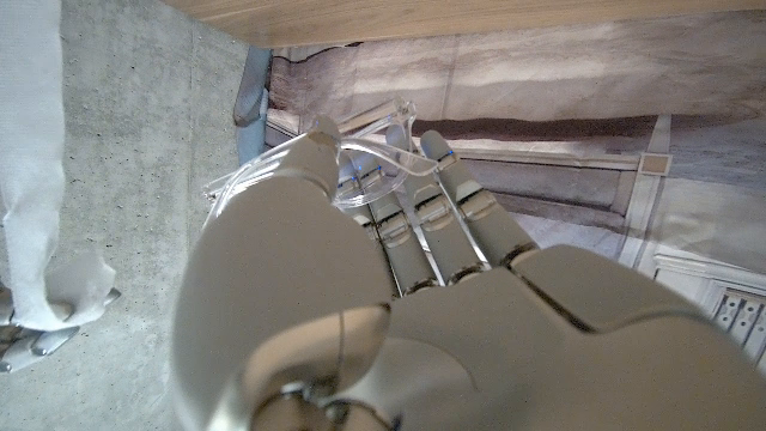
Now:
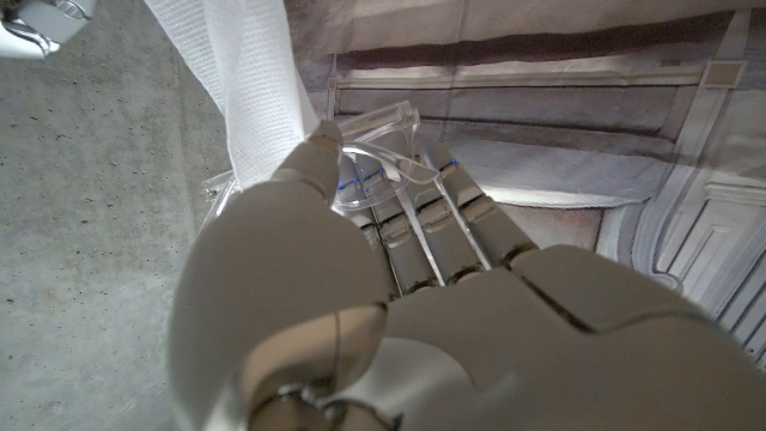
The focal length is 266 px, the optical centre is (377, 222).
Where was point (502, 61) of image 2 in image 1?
[478, 138]
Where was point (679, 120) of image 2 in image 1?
[625, 198]
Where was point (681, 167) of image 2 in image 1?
[632, 238]
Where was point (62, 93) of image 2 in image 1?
[85, 143]
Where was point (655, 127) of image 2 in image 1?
[607, 203]
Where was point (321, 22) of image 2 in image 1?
[325, 94]
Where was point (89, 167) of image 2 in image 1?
[96, 209]
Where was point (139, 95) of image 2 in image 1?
[154, 146]
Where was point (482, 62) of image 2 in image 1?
[462, 138]
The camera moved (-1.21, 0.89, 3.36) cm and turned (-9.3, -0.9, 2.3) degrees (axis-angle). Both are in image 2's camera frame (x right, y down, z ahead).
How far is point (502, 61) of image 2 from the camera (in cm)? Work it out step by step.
Match in image 1: (478, 138)
Lens distortion: small, but non-square pixels can throw off triangulation
Estimated depth ≈ 41.4 cm
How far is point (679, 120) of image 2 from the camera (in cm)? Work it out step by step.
Match in image 1: (625, 198)
Lens distortion: small, but non-square pixels can throw off triangulation
Estimated depth ≈ 30.6 cm
